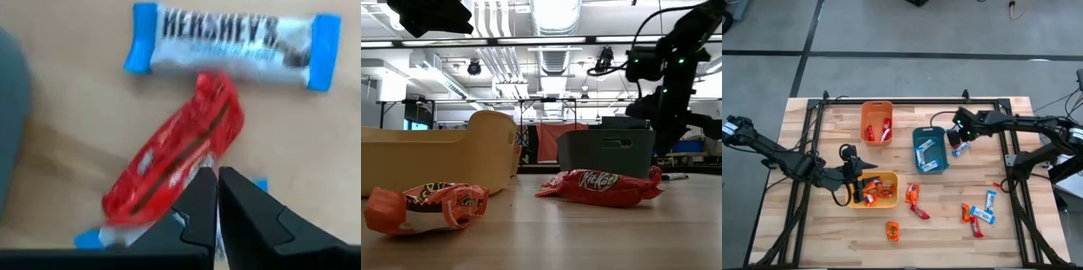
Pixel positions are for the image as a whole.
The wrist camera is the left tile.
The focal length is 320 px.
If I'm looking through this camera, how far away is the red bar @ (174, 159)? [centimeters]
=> 13.4 centimeters.
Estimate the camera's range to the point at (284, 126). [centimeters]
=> 14.9 centimeters.
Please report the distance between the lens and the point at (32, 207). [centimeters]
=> 16.4 centimeters.
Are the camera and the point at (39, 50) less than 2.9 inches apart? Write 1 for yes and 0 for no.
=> 0
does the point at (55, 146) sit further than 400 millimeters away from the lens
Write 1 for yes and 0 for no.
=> 0
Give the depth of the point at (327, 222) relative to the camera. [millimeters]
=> 149 millimeters.
